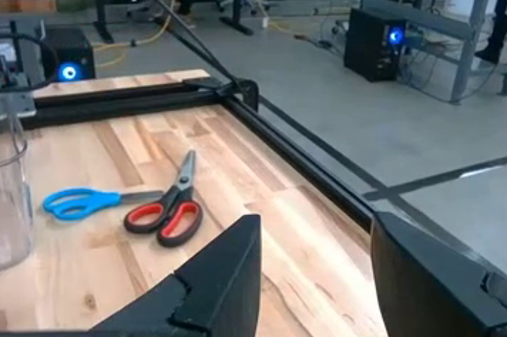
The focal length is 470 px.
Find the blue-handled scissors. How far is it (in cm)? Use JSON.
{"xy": [71, 204], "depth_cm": 49.3}
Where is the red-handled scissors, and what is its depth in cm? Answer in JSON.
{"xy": [160, 215], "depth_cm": 47.8}
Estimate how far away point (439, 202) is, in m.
2.189
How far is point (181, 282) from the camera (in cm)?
7.2
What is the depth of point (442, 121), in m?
3.052
